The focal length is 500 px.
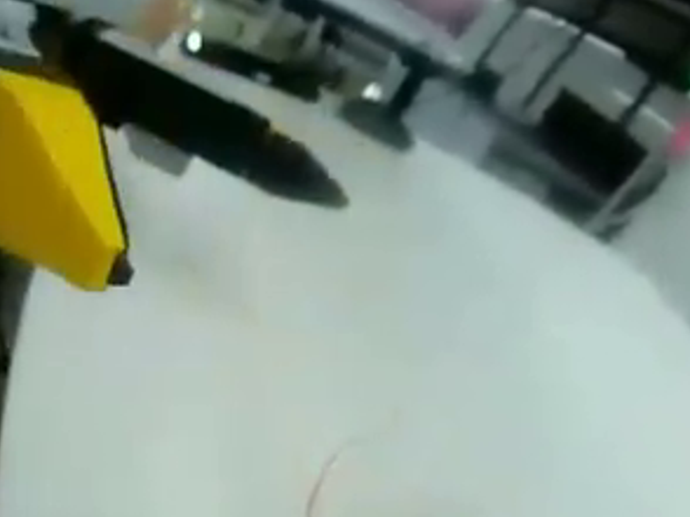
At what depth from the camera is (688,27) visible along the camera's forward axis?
281.7 cm

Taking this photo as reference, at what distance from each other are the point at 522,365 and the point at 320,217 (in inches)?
6.82

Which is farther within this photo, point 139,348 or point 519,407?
point 519,407

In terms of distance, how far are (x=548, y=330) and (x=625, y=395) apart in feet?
0.33

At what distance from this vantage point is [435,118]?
249.2 cm

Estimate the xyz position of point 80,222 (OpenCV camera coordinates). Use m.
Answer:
(-0.039, -0.006, 0.066)

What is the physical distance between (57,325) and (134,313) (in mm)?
34

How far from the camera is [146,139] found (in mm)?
196

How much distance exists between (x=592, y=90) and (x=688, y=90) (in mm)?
816

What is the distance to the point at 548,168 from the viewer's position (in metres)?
2.41

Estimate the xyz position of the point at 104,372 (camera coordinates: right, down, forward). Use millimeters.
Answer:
(-85, 37, 156)

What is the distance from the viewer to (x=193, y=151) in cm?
19.8

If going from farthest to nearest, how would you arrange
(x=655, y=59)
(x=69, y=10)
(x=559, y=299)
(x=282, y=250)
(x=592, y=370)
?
1. (x=655, y=59)
2. (x=559, y=299)
3. (x=592, y=370)
4. (x=282, y=250)
5. (x=69, y=10)

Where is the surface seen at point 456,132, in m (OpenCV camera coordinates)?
(0.539, -0.629, 2.373)

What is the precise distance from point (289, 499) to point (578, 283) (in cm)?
55.1

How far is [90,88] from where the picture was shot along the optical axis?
17.0 centimetres

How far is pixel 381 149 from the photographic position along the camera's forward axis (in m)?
0.56

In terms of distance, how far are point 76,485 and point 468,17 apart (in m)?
0.65

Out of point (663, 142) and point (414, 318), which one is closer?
point (414, 318)

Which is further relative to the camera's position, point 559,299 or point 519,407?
point 559,299

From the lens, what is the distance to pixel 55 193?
66mm

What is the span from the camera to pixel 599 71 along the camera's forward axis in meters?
3.43

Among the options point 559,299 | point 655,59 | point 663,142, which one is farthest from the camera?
point 655,59
